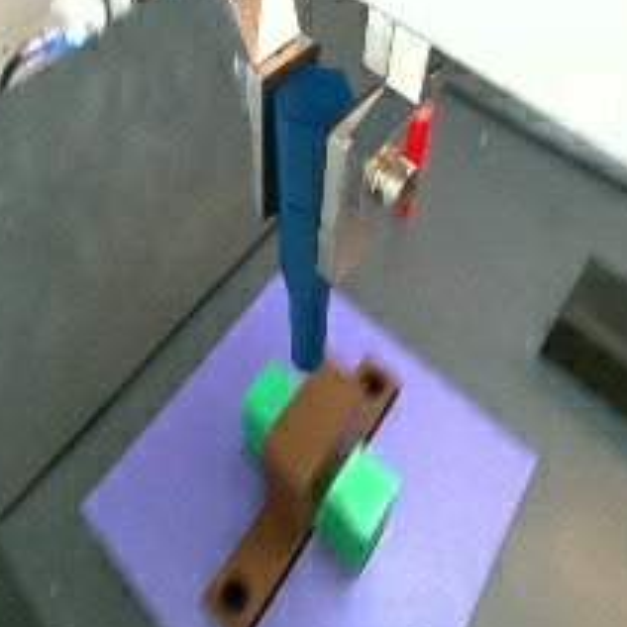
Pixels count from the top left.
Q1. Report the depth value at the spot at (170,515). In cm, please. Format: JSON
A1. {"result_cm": 31.0}

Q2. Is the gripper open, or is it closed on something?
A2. Closed on an object

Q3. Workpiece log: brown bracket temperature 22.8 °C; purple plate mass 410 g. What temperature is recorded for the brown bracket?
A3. The recorded temperature of the brown bracket is 22.8 °C.

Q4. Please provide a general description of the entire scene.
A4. A gripper with metallic fingers holds a blue, tapered object above a flat purple plate on a dark grey surface. On the plate, a brown bracket-like piece with a hole near each end sits across a green piece that is visible on both sides of it. A dark block-shaped object lies near the right edge of the view.

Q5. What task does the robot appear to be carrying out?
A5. Possibly fastening or assembling parts

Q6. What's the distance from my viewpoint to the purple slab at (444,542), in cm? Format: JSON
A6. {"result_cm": 31.2}

